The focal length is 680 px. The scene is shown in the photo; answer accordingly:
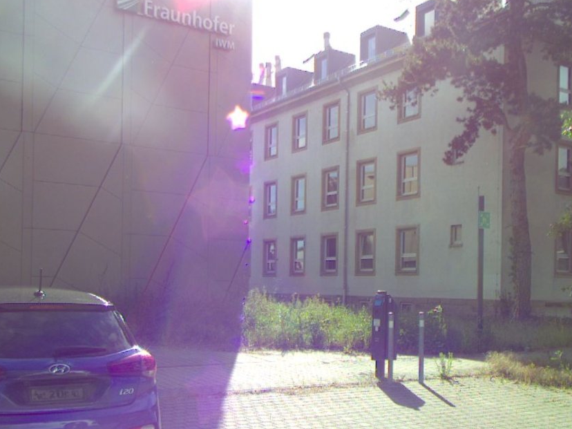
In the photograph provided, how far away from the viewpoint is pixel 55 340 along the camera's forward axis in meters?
4.48

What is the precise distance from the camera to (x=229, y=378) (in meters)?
9.90

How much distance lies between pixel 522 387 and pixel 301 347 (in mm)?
4765

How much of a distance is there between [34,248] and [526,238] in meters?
20.2

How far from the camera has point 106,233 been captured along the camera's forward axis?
61.3ft

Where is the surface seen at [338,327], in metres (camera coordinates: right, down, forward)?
(1.20, 2.50, 15.58)

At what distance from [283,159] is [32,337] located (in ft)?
121

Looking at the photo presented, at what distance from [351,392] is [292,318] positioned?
6.42 metres

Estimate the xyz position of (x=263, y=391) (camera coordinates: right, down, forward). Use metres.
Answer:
(-0.31, 2.35, 9.23)

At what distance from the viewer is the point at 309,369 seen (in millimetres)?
11122

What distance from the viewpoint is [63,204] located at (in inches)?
711

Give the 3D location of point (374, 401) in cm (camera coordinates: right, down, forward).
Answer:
(117, 240, 901)

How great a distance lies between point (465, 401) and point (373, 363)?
250 centimetres

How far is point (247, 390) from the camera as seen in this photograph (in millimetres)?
9066

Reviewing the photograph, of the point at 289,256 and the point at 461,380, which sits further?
the point at 289,256

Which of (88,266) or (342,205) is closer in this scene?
(88,266)

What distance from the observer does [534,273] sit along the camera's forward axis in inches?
1149

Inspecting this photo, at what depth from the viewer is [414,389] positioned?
32.3 ft

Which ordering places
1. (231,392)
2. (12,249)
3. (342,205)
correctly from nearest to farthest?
(231,392) → (12,249) → (342,205)

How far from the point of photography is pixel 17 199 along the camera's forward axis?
17.4m

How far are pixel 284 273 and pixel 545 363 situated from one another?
28.9m

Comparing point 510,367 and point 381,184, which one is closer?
point 510,367

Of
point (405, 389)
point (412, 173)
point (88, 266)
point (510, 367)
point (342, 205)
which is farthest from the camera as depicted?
point (342, 205)
